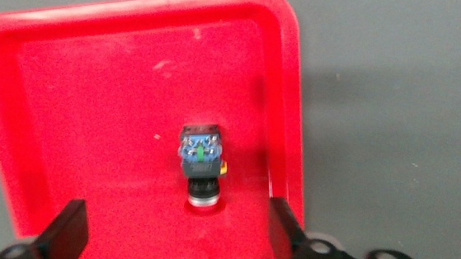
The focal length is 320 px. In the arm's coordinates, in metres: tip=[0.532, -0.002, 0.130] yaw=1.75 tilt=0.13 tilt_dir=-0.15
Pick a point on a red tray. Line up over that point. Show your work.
Red tray: pixel (0, 63)
Going straight down, the gripper lands at: (192, 146)
Error right in the picture: about -0.161 m
Error up in the picture: about 0.073 m
Picture right, in the arm's axes = (cos(yaw), sin(yaw)) = (cos(1.75), sin(1.75)) = (-0.178, 0.984)
Picture up, in the arm's axes = (-sin(yaw), cos(yaw)) = (-0.984, -0.178)
Move = error right * picture right + error up * picture up = -0.161 * (-0.178, 0.984) + 0.073 * (-0.984, -0.178) = (-0.043, -0.171) m
New position = tip + move = (0.532, -0.002) + (-0.043, -0.171) = (0.489, -0.173) m
Distance to move = sqrt((-0.043)^2 + (-0.171)^2) = 0.176 m
Already lined up (within 0.02 m)? 0.176 >= 0.02, so no
